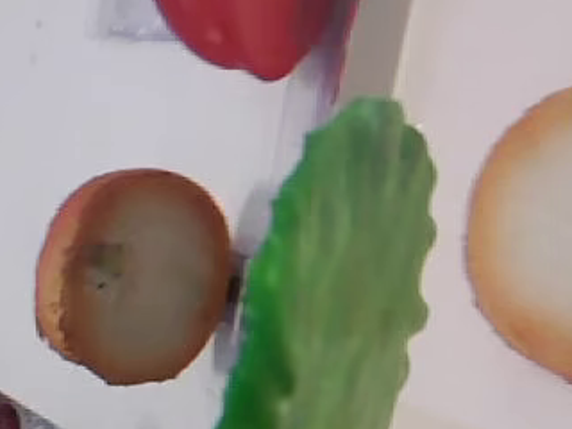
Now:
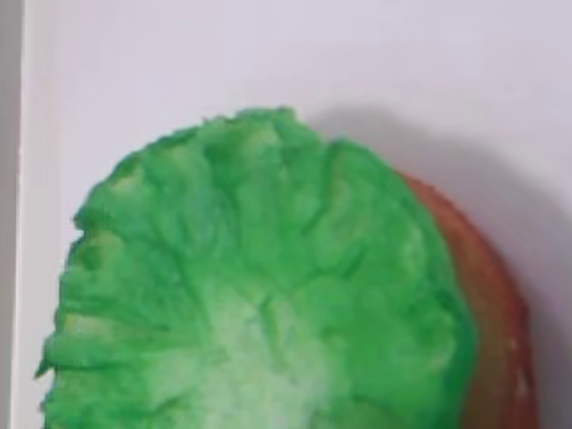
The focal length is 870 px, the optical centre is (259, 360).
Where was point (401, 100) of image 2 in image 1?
out of view
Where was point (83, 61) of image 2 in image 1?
[462, 44]
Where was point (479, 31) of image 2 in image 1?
out of view
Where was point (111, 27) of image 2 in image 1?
[490, 22]
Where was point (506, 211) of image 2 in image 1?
out of view
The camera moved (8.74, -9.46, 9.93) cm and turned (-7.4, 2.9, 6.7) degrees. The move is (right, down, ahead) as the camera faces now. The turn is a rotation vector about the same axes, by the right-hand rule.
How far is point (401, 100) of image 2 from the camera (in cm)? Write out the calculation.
Match in image 1: out of view, so can't triangulate
Estimated depth ≈ 16.7 cm
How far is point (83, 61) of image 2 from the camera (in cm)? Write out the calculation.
Match in image 1: (462, 44)
Lens distortion: small
Corrected for the turn = (462, 44) rotated by (7.4, -2.9, -6.7) degrees = (380, -107)
Disparity in x = 380 − 83 = 297 px
Pixels from centre = 380 − 259 = 121 px
Depth = (focal length × move right − pixels from centre × move ahead) ÷ disparity = (870 × 8.74 − 121 × 9.93) ÷ 297 = (7603.8 − 1201.53) ÷ 297 = 6402.27 ÷ 297 = 21.6 cm
